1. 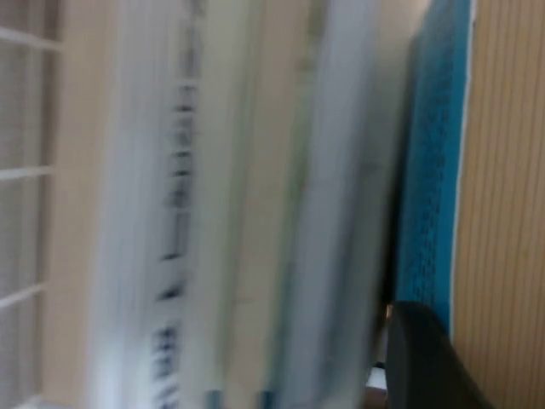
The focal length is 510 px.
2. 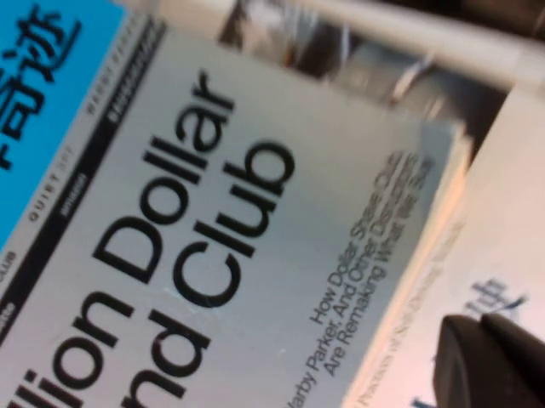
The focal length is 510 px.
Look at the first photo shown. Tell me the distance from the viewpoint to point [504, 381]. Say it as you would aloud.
four inches
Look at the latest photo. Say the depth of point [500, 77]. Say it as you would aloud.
seven inches
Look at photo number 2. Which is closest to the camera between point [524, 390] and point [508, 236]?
point [524, 390]
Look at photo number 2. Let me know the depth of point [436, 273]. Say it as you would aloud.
seven inches
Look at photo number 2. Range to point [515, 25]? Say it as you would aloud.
eleven inches
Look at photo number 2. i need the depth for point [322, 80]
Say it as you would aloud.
eight inches
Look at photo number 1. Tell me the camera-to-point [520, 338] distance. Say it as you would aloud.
four inches
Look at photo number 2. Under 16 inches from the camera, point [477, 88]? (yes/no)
yes
